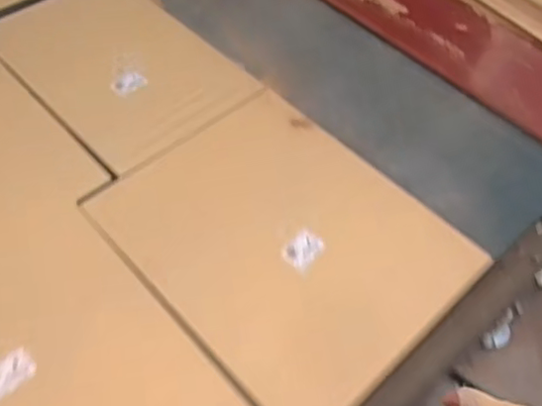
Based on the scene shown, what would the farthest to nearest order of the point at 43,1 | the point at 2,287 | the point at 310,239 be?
the point at 43,1, the point at 310,239, the point at 2,287

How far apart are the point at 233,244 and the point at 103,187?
8.33 inches

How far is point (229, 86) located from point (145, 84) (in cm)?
14.7

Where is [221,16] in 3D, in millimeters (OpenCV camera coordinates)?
(-97, -365, 1161)

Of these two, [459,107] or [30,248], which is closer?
[30,248]

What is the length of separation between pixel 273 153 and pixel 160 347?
35.0cm

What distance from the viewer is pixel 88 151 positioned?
3.065 ft

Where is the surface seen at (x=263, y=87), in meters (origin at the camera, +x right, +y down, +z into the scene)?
(-0.014, -0.203, 1.056)

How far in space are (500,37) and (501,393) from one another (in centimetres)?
88.4

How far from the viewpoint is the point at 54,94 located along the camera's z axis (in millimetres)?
999

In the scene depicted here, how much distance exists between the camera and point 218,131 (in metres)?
1.00

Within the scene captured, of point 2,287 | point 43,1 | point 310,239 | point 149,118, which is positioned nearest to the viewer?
point 2,287

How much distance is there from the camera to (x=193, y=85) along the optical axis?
3.437 ft

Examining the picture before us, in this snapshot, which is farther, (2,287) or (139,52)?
(139,52)

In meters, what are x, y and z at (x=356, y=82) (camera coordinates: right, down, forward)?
(0.150, -0.214, 1.080)

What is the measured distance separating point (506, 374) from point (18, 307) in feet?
4.17

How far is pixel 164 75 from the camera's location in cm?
105.4

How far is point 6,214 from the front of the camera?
809 mm

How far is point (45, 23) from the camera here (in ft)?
3.60

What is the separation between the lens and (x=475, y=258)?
0.89m

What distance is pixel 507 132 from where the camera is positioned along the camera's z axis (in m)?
1.05

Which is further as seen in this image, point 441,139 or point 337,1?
point 337,1

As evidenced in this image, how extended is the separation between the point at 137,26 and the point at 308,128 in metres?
0.39
